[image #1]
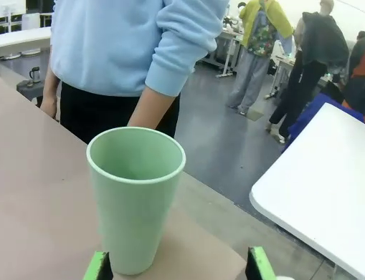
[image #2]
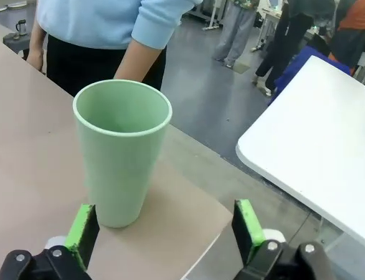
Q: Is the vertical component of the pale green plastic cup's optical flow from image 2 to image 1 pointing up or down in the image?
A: Down.
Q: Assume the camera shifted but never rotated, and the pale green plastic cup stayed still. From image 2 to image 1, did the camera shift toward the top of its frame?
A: Yes.
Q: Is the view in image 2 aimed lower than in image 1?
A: Yes.
